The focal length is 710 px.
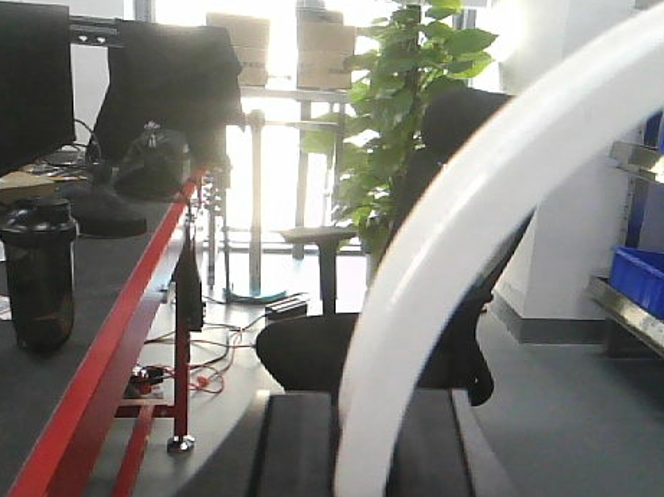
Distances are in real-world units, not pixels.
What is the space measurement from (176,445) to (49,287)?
4.416 feet

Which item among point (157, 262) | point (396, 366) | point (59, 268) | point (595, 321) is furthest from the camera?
point (595, 321)

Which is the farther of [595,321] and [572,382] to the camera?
[595,321]

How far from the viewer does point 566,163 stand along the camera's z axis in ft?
0.263

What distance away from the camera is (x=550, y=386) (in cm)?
257.1

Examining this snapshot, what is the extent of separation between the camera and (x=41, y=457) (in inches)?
29.04

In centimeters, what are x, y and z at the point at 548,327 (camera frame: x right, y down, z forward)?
(88.6, 32.5, 291.4)

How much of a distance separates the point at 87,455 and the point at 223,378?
1669 millimetres

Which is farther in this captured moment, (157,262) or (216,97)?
(216,97)

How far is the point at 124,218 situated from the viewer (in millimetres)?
1498

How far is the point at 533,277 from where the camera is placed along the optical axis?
2851 mm

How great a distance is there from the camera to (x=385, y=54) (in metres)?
2.978

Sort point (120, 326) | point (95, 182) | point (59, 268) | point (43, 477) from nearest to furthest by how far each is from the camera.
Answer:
1. point (43, 477)
2. point (59, 268)
3. point (120, 326)
4. point (95, 182)

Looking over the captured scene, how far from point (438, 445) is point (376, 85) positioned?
9.733ft

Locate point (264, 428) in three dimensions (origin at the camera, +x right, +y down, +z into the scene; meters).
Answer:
(-0.009, 0.025, 0.098)

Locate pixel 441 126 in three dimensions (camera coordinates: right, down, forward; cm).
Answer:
(31.2, -34.9, 201.8)

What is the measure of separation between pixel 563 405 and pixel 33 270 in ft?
6.820

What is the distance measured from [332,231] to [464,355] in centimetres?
51.1

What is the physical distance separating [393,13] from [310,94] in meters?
0.487

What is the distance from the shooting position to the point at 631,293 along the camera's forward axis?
8.366ft

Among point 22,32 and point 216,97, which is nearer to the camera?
point 22,32

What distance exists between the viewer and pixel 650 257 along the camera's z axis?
2592mm

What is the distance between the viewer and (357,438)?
0.088m
